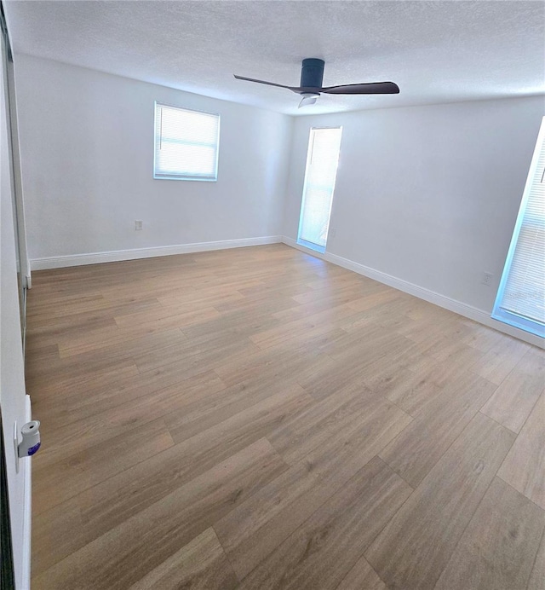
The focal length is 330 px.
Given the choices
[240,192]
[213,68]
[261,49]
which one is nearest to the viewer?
[261,49]

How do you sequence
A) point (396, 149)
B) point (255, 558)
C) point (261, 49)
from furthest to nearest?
point (396, 149), point (261, 49), point (255, 558)

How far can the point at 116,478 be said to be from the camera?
1.47m

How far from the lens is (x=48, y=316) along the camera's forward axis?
2729mm

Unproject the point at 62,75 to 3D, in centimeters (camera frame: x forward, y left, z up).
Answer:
(329, 212, 222)

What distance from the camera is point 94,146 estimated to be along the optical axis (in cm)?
365

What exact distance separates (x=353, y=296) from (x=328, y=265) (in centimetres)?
117

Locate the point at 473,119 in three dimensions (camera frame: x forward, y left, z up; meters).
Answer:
(3.30, -2.04, 1.78)

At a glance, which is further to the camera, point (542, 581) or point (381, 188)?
point (381, 188)

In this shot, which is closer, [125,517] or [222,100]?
[125,517]

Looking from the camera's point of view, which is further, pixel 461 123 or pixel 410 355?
pixel 461 123

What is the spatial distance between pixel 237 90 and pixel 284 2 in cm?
232

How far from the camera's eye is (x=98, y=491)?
4.61 feet

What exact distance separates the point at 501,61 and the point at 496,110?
1.17m

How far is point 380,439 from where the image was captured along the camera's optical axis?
1.83 m

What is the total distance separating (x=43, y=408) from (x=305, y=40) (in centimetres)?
274

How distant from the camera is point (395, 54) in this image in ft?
7.29

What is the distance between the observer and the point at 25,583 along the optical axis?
103 cm

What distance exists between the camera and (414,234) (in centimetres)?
400

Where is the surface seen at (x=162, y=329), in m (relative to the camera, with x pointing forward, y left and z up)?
(2.73, 0.93, -0.29)

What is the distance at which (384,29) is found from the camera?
1858 millimetres

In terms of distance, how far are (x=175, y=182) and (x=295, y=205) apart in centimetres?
211

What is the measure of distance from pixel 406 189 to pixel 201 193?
2.78 meters
